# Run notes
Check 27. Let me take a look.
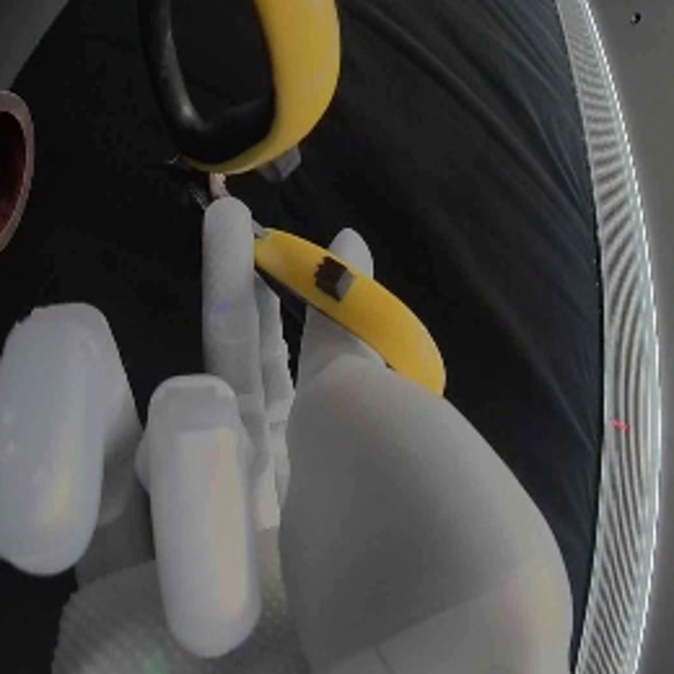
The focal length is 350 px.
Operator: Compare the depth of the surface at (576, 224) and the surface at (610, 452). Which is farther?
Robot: the surface at (576, 224)
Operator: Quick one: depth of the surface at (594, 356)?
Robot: Close to 115.6cm.
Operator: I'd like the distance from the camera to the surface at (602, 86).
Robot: I'd say 136.8cm.
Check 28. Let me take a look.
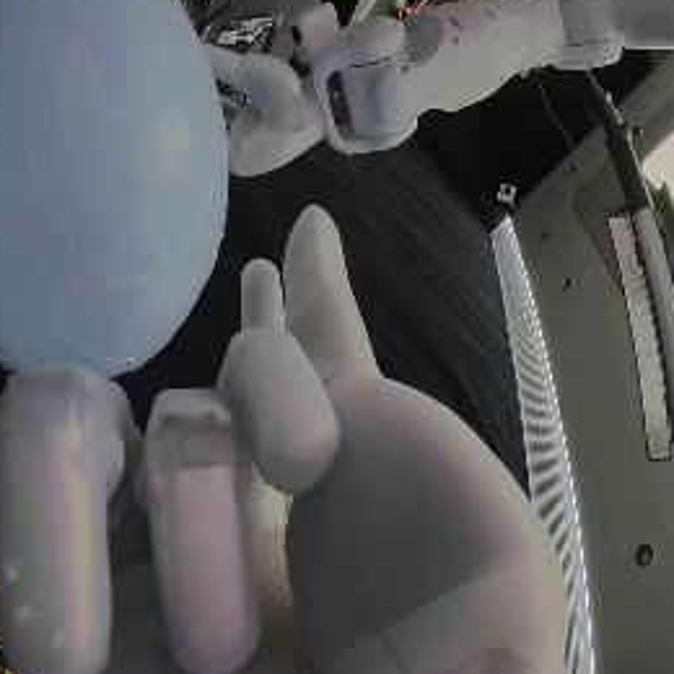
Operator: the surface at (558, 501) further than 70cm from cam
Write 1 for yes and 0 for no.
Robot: 1
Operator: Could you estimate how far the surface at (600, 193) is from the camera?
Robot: 188.5cm from the camera.
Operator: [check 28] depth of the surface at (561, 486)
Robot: Approximately 134.8cm.
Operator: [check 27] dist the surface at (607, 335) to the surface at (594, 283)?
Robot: Close to 19.1cm.
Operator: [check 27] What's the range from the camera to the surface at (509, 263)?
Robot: I'd estimate 99.3cm.
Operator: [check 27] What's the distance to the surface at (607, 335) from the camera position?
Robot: I'd estimate 117.9cm.
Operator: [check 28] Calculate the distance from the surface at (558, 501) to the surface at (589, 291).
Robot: That's roughly 100.7cm.
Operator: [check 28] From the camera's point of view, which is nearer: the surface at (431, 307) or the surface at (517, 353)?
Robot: The surface at (431, 307) is nearer.
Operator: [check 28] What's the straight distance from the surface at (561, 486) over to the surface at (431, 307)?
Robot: Approximately 92.3cm.
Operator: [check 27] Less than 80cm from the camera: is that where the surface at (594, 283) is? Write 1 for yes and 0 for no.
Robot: 0
